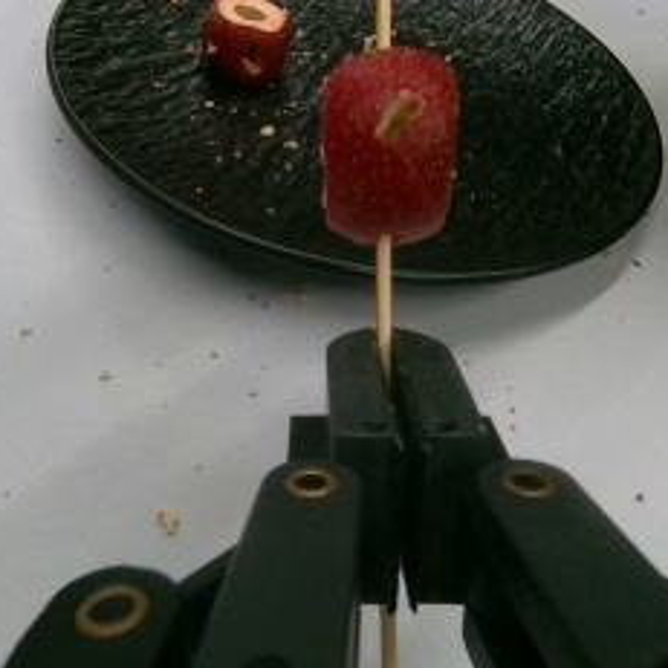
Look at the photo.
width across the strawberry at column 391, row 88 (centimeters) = 1.8
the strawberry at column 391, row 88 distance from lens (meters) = 0.080
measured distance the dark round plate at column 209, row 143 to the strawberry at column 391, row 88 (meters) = 0.124
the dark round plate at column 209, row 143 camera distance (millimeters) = 192
